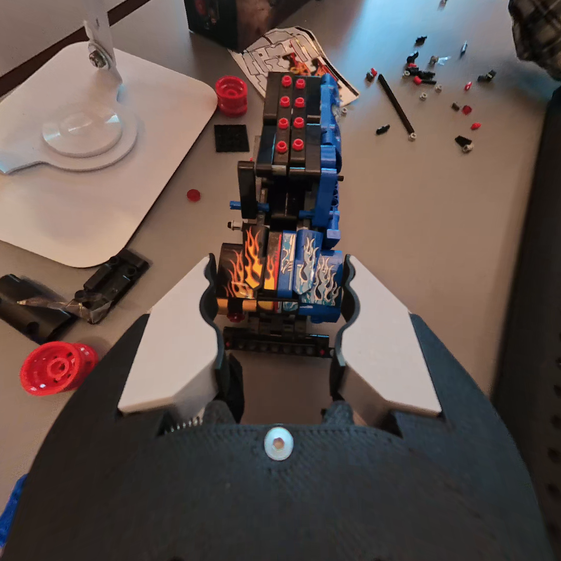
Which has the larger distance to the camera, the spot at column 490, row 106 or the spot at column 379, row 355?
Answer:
spot at column 490, row 106
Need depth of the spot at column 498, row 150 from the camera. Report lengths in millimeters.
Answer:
277
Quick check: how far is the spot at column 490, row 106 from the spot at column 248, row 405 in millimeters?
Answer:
446
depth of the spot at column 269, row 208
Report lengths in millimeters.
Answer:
143
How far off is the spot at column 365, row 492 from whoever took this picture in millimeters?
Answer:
43
